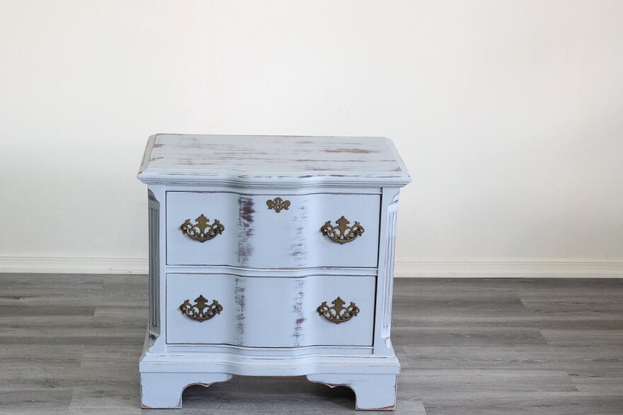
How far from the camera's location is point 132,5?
3.04 metres

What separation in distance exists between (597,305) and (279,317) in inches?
56.4

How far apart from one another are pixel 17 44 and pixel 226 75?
2.45 feet

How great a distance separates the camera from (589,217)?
11.2 ft

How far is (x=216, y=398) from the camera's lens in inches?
95.7

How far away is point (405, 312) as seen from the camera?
3.04 m

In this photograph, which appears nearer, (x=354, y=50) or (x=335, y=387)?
(x=335, y=387)

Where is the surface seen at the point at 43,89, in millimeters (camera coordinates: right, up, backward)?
(-969, 425, -3087)

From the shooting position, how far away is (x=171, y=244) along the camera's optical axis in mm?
2249

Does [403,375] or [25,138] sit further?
[25,138]

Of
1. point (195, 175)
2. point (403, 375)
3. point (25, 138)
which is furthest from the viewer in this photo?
point (25, 138)

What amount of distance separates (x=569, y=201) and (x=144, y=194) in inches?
64.4

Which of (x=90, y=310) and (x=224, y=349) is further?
(x=90, y=310)

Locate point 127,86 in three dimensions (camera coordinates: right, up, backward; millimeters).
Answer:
(-668, 439, -3111)

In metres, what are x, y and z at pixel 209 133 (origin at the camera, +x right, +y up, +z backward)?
(-0.38, 0.28, -3.18)

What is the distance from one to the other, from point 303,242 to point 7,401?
941mm

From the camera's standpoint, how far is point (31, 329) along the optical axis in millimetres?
2781

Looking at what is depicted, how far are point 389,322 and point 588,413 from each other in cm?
62

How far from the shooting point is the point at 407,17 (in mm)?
3130

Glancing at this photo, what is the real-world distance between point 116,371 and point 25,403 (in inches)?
11.5

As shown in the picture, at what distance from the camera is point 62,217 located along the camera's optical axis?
10.6 feet

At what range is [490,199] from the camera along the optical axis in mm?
3338

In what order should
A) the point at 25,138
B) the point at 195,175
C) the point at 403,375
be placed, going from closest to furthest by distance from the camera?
the point at 195,175
the point at 403,375
the point at 25,138
